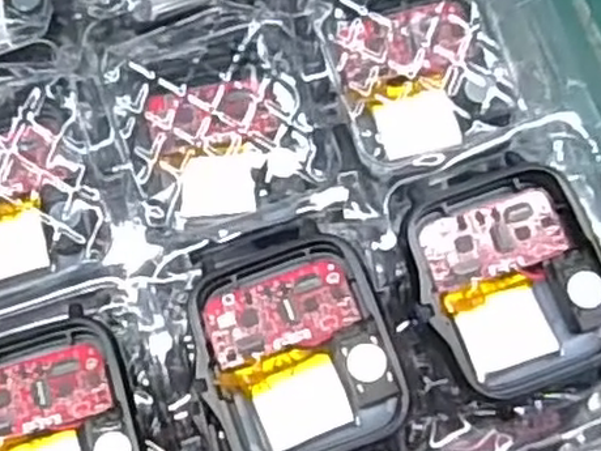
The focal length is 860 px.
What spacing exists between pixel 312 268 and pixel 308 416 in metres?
0.030

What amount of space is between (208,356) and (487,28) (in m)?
0.097

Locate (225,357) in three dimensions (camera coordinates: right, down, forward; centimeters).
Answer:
(-1.5, 2.7, 17.3)

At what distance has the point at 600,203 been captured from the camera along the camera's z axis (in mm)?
191

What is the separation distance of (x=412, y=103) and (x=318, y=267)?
0.047 m

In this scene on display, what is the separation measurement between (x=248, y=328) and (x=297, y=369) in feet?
0.042

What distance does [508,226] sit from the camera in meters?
0.180

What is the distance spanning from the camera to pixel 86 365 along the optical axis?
173mm

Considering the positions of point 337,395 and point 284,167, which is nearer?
point 337,395

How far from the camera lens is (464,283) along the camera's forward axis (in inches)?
6.87

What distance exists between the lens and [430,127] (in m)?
0.198

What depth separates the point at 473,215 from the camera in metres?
0.179

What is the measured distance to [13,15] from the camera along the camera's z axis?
211 mm

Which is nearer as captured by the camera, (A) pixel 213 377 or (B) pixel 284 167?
(A) pixel 213 377

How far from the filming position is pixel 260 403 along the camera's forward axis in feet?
0.566

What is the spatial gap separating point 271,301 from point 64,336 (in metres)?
0.043

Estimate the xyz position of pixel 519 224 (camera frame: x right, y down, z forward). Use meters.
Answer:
(0.045, 0.000, 0.180)

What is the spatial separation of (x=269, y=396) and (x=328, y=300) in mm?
23

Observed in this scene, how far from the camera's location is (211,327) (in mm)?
175

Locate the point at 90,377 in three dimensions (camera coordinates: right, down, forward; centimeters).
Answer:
(-4.2, 3.1, 17.2)
